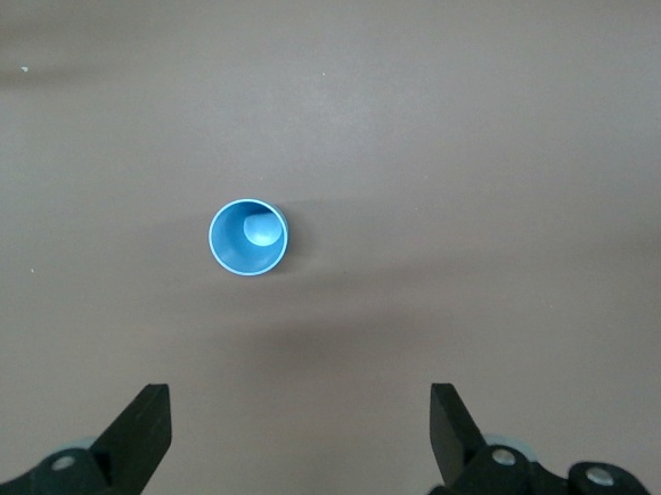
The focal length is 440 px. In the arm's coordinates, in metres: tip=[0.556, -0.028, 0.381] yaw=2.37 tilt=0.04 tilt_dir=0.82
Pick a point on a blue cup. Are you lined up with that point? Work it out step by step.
Blue cup: at (249, 230)
Going straight down, the gripper lands at: (321, 236)
Offset right in the image ≈ -0.089 m
Offset up in the image ≈ 0.010 m
Image right, in the arm's axes = (cos(yaw), sin(yaw)) = (cos(2.37), sin(2.37)) = (-0.717, 0.697)
Image up, in the arm's axes = (-sin(yaw), cos(yaw)) = (-0.697, -0.717)
Move = offset right · image right + offset up · image up = -0.089 · (-0.717, 0.697) + 0.010 · (-0.697, -0.717) = (0.057, -0.069) m
Goal = tip + move = (0.556, -0.028) + (0.057, -0.069) = (0.613, -0.097) m
Distance to move = √(0.057² + (-0.069)²) = 0.089 m
Lined up (within 0.02 m)? 0.089 ≥ 0.02, so no
